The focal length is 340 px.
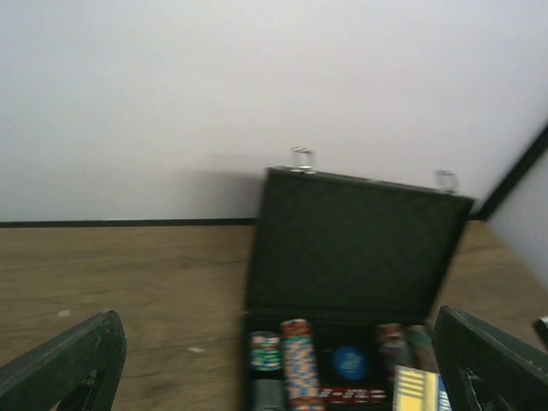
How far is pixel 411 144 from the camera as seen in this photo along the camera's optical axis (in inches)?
26.22

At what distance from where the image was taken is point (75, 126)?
0.48 m

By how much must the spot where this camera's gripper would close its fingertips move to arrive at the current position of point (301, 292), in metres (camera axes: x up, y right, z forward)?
(-0.085, 0.034, 0.383)

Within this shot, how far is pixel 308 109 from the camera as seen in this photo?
0.56 meters

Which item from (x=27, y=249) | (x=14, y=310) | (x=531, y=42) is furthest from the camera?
(x=531, y=42)

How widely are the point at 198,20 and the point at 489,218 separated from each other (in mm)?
847

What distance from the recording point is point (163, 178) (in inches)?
22.71

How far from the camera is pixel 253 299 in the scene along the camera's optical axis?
467 millimetres

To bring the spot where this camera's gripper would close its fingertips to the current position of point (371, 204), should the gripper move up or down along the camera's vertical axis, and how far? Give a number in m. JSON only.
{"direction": "up", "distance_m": 0.040}

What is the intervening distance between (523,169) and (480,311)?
0.39m

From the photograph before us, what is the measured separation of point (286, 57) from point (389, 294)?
15.17 inches

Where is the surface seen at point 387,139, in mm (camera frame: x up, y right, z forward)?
(131, 211, 643)

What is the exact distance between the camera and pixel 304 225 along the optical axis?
0.44 metres

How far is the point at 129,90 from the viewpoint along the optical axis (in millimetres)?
467

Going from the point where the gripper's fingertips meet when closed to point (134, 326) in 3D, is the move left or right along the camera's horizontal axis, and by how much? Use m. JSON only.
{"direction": "left", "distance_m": 0.195}

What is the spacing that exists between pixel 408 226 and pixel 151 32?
0.43 m

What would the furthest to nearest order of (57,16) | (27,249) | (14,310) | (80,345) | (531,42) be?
(531,42), (27,249), (14,310), (57,16), (80,345)

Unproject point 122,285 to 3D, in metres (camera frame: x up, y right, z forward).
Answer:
(-0.114, -0.229, 0.494)

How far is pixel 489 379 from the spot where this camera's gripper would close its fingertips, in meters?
0.05

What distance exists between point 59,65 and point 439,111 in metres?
0.62

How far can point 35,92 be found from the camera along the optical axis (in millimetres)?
440

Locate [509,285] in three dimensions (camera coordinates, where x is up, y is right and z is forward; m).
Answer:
(-0.159, 0.478, 0.682)

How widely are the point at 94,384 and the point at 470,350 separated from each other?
0.09 m

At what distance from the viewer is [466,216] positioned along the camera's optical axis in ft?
1.55

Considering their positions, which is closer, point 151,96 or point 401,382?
point 401,382

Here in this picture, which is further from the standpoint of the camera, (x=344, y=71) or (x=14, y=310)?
(x=344, y=71)

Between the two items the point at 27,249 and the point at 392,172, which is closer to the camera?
the point at 27,249
